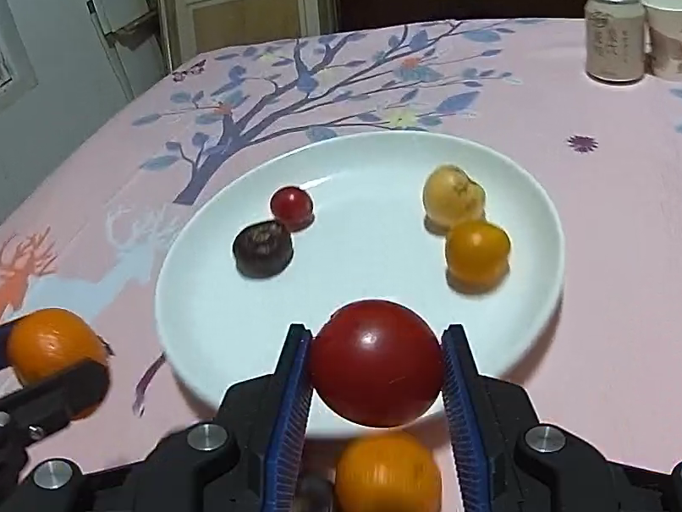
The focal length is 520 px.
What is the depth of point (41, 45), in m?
1.249
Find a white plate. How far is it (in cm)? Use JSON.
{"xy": [367, 240], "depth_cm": 36.3}
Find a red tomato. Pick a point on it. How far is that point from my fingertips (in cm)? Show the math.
Where the fingertips would meet: pixel (383, 352), depth ≈ 12.9 cm
Red tomato: pixel (376, 355), depth ≈ 11.2 cm
Ahead = object depth - fingertip depth = 11.2 - 12.9 = -1.7 cm
Right of the fingertips ≈ -0.2 cm
Down from the fingertips ≈ -0.4 cm
Straight-line distance = √(ahead² + right² + down²) = √((-1.7)² + (-0.2)² + (-0.4)²) = 1.8 cm
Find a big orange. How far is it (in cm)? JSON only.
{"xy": [386, 485], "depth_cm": 19.1}
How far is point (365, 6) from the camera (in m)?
1.401
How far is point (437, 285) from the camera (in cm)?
31.9
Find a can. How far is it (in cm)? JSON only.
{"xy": [617, 57], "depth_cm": 47.5}
